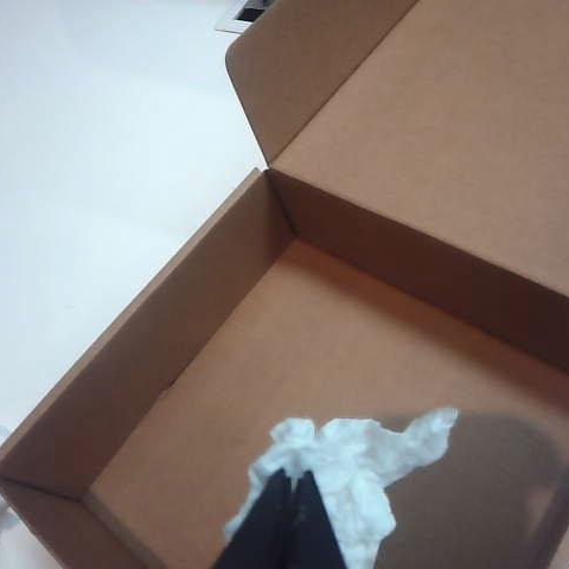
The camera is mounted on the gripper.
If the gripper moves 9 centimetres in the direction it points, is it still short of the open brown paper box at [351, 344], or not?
yes
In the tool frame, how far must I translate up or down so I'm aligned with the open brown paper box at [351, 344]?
down by 9.4 centimetres
